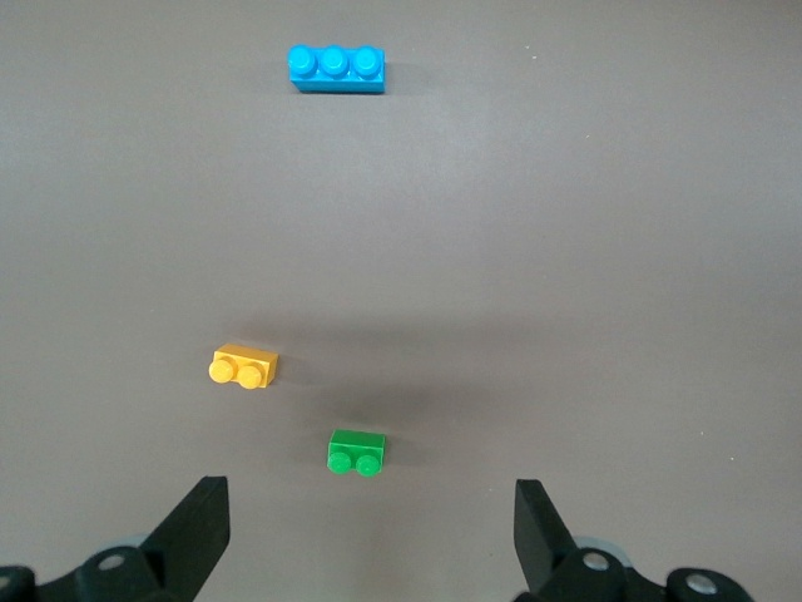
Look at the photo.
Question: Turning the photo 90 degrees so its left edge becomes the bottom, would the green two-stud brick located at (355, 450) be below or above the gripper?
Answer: below

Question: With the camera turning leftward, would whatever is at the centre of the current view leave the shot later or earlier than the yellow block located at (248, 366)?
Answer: earlier

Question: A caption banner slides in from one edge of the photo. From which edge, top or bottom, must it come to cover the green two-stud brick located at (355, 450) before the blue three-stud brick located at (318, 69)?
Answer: bottom

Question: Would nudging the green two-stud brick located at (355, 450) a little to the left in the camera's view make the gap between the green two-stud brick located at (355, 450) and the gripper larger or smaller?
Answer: larger

